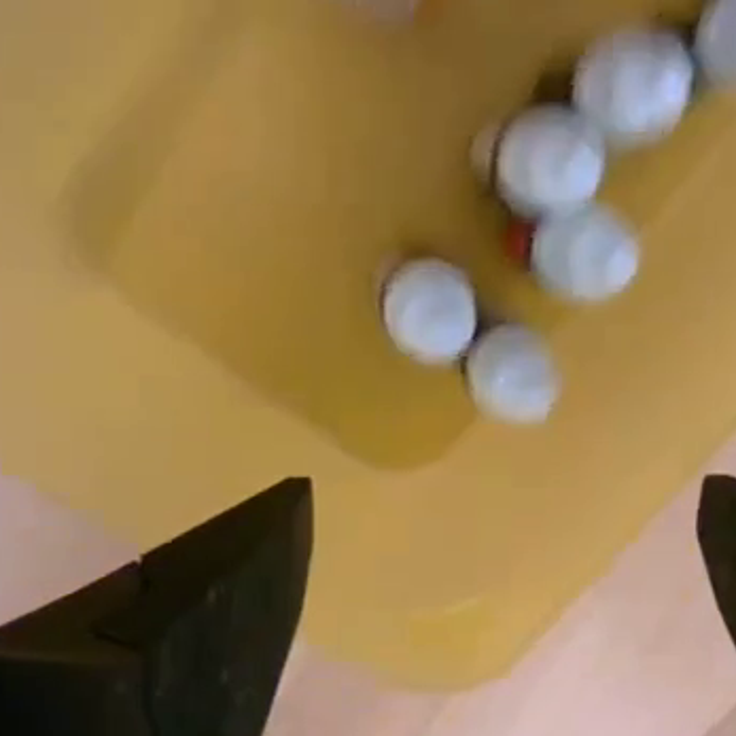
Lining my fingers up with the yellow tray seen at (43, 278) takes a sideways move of 10.6 cm left.
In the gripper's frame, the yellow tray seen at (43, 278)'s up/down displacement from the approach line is 2.5 cm up.
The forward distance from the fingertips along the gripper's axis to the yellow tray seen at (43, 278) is 6.4 cm.
